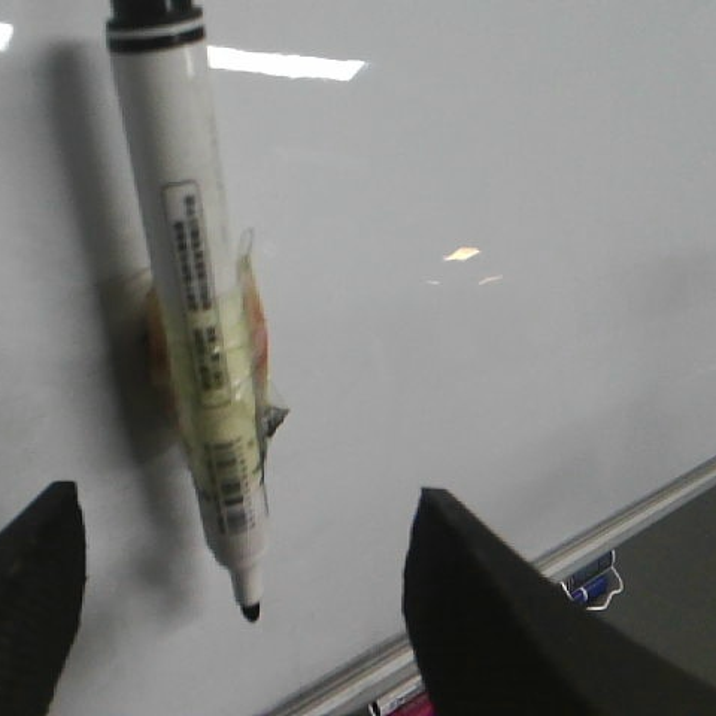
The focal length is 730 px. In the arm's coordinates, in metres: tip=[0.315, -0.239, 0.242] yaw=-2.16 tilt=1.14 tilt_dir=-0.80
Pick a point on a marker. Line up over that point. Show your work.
Marker: pixel (154, 36)
Going straight down, the gripper lands at: (106, 673)
Error right in the image ≈ -0.039 m (measured in the arm's xy plane; from this camera angle, the point appears right of the landing spot)
Error up in the image ≈ 0.051 m
Image right, in the arm's axes = (cos(yaw), sin(yaw)) = (cos(-2.16), sin(-2.16)) = (-0.556, -0.831)
Image up, in the arm's axes = (-sin(yaw), cos(yaw)) = (0.831, -0.556)
Move = error right × image right + error up × image up = -0.039 × (-0.556, -0.831) + 0.051 × (0.831, -0.556) = (0.064, 0.004) m
Goal = tip + move = (0.315, -0.239) + (0.064, 0.004) = (0.379, -0.235) m
Length of the move = √(0.064² + 0.004²) = 0.064 m
Lined up before moving (within 0.02 m)? 0.064 ≥ 0.02, so no
